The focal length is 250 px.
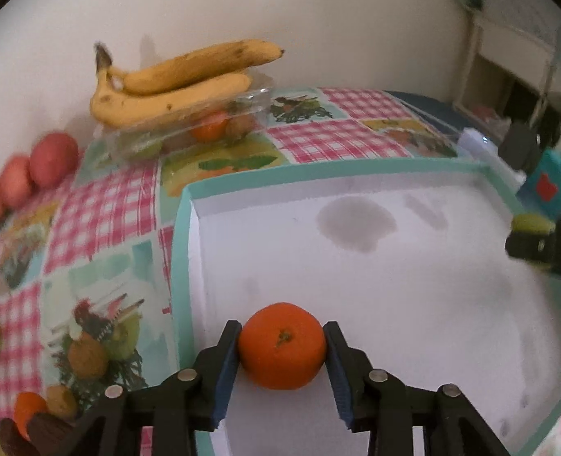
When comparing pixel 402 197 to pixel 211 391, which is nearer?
pixel 211 391

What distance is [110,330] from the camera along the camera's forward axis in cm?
12.2

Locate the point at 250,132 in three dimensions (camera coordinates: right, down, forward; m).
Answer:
(-0.031, -0.102, 0.253)

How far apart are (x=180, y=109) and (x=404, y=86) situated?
444 millimetres

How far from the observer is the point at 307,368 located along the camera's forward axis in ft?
0.28

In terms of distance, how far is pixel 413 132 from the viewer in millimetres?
287

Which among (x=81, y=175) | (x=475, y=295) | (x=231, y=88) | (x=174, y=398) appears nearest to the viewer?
(x=174, y=398)

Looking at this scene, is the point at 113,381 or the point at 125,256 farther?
the point at 125,256

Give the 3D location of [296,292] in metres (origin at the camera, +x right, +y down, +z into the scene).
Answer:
(0.009, 0.036, 0.138)

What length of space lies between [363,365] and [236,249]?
0.342 feet

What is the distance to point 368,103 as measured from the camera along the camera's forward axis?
341mm

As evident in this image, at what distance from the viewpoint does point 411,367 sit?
0.11 metres

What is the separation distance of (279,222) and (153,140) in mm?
143

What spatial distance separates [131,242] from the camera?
0.523ft

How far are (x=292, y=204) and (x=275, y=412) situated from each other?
13.6 centimetres

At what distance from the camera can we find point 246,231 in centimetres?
16.4

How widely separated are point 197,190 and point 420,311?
0.16 meters

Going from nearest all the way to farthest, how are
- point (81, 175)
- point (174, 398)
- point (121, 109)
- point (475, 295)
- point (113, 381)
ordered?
point (174, 398), point (113, 381), point (475, 295), point (121, 109), point (81, 175)

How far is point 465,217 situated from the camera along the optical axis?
18.2 cm

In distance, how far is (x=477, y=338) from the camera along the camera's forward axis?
11.4 centimetres

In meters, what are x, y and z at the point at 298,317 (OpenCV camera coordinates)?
(0.007, 0.036, 0.098)

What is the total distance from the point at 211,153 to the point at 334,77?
28.2cm

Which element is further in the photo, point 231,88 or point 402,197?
point 231,88
